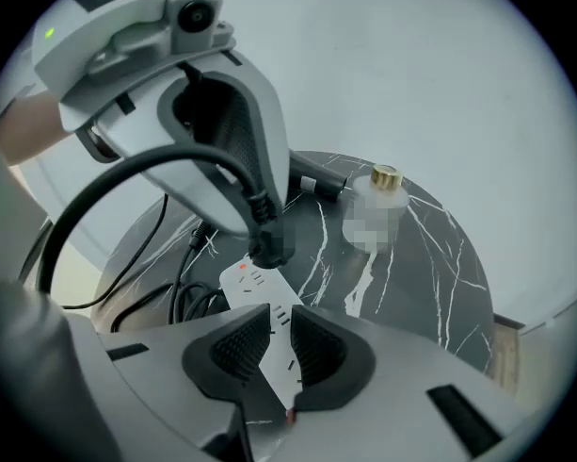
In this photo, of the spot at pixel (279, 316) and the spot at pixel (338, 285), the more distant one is the spot at pixel (338, 285).
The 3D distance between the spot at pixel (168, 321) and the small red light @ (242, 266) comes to 4.7 inches.
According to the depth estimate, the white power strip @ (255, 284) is 4.8 inches from the camera.
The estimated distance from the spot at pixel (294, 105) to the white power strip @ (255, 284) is 22.4 inches.
